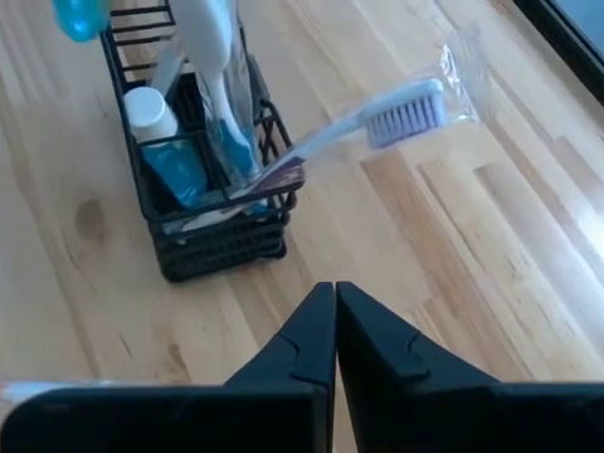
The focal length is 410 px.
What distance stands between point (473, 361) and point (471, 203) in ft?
0.407

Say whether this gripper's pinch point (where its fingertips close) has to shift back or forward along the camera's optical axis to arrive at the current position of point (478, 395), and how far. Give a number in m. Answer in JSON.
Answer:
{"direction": "back", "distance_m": 0.072}

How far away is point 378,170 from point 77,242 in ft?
0.727

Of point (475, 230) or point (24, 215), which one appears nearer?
point (24, 215)

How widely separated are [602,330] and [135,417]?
0.368 metres

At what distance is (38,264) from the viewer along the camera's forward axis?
0.250 m

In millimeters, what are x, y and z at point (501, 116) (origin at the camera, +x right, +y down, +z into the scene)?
(183, -101, 371)

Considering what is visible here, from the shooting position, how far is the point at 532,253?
1.051 ft

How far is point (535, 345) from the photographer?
0.291m

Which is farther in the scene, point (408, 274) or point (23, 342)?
point (408, 274)

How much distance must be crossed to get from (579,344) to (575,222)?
0.104 metres

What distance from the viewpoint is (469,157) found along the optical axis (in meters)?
0.346

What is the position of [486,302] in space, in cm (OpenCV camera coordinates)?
(13.5, 5.6, 29.7)

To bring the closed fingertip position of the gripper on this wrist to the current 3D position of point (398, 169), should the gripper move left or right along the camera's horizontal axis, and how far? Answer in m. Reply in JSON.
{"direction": "right", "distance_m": 0.067}

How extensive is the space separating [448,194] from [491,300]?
8.8cm

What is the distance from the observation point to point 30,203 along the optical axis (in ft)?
0.865

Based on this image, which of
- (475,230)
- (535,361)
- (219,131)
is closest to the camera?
(219,131)

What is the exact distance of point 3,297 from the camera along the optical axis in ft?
0.785

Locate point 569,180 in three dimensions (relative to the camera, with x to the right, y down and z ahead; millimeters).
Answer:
(237, -41, 356)

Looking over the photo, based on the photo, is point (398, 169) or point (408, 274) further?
point (398, 169)

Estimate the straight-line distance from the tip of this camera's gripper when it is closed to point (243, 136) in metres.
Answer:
0.115

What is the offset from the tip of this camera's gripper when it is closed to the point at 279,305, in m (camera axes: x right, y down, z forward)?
(-0.025, 0.034, 0.159)

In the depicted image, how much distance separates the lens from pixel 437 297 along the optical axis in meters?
0.291

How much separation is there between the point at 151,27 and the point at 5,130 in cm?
12.6

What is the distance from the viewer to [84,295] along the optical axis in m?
0.248

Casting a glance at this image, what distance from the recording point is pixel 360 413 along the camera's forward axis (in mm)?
79

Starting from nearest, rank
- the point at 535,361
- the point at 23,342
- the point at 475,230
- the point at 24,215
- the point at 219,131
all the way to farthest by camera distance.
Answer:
the point at 219,131
the point at 23,342
the point at 24,215
the point at 535,361
the point at 475,230
